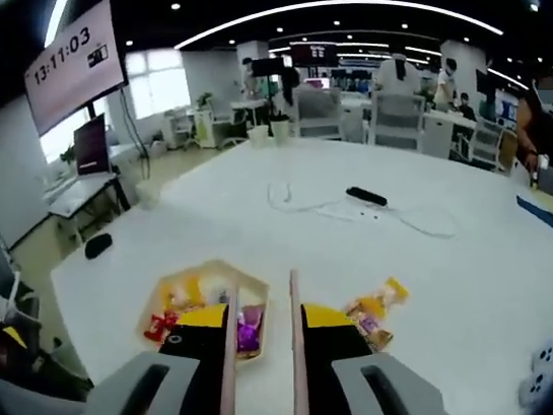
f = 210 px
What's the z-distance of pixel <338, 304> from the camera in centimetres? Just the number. 29.5
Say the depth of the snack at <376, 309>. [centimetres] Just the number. 26.2
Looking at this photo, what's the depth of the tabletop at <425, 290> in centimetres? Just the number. 28.0
